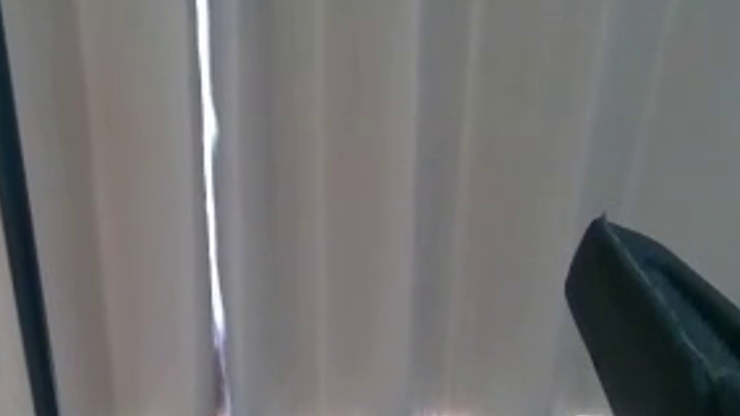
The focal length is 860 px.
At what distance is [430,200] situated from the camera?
0.995 m

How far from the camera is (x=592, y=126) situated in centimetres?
99.6

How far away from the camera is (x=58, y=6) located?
0.802m

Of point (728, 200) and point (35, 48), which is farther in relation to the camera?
point (728, 200)

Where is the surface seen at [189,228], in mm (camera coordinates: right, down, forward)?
(-206, 22, 940)

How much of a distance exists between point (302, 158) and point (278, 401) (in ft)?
1.064

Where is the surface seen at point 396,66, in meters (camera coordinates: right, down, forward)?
(0.020, -0.145, 0.921)

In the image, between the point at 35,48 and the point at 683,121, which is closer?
the point at 35,48

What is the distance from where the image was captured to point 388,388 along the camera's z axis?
1.100m

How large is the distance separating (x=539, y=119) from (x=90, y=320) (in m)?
0.551

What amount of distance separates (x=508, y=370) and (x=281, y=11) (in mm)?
547

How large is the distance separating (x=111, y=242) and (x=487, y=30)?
45.9 cm

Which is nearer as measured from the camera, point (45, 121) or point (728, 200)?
point (45, 121)

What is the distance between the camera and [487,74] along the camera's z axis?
0.948 m

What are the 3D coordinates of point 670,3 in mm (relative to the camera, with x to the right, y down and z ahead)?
(292, -202, 954)

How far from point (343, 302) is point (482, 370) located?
21.8 cm

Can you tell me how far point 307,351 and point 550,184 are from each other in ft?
1.127

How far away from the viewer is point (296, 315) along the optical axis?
3.372 ft

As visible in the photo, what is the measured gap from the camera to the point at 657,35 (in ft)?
3.166

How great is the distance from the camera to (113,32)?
2.749 feet

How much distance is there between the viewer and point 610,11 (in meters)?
0.942
